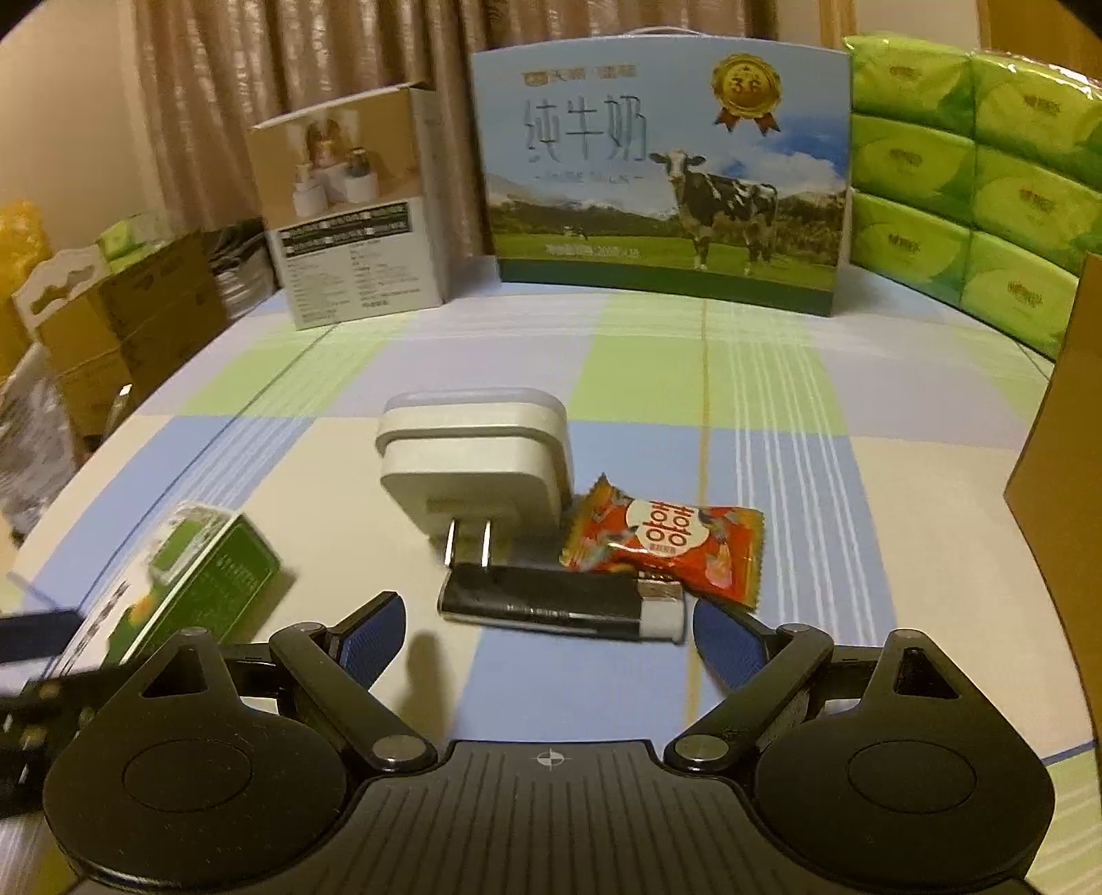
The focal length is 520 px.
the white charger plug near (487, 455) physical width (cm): 4.3
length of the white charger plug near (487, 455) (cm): 6.1
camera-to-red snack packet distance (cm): 16.7
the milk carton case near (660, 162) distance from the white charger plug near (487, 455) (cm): 27.4
